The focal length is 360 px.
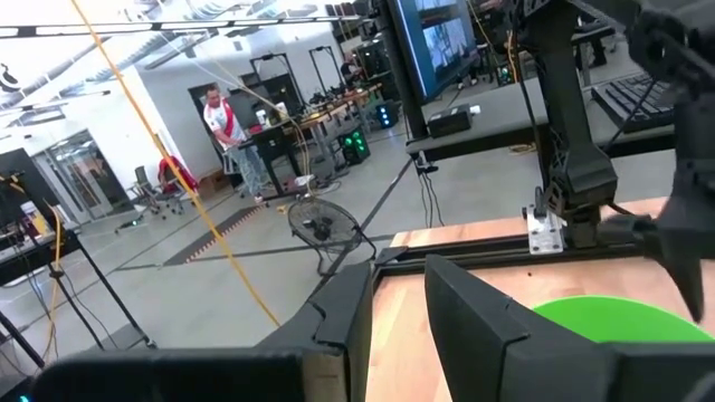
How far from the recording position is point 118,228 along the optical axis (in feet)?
18.77

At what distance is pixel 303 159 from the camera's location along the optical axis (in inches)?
177.18

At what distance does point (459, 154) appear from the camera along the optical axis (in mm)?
965

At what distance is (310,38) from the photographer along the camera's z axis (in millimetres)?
5567

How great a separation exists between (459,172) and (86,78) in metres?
5.09

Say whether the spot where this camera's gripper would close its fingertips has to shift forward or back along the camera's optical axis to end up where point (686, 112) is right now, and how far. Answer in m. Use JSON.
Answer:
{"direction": "forward", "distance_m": 0.192}

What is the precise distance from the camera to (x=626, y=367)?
3.4 cm

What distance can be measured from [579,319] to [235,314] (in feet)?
8.14

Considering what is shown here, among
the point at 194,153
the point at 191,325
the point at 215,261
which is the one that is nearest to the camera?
the point at 191,325

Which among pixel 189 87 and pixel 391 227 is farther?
pixel 189 87

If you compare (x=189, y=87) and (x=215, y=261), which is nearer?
(x=215, y=261)

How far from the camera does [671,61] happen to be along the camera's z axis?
291 millimetres

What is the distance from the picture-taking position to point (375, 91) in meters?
5.65

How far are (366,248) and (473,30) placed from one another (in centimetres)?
172.3

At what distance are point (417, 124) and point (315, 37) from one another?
17.302 feet

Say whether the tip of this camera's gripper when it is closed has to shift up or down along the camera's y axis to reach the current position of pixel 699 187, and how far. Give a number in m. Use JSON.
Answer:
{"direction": "up", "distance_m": 0.034}

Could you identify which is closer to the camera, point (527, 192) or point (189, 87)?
point (527, 192)

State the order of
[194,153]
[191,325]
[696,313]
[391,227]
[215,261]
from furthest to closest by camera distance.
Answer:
[194,153] > [215,261] > [391,227] > [191,325] > [696,313]

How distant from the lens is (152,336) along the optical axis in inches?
99.50

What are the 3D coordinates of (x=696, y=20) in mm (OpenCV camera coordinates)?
(261, -143, 279)

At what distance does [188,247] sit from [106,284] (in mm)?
1721

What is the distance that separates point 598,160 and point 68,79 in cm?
623.0

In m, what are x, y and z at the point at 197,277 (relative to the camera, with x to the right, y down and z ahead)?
(-1.466, 0.654, 3.232)

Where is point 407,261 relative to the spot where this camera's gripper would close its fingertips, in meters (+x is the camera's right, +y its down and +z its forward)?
(0.082, 0.094, 0.605)

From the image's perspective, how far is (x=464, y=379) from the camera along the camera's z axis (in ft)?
0.25

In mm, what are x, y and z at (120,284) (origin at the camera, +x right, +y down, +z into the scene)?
(-2535, 839, 3778)

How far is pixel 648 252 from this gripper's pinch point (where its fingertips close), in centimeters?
35.7
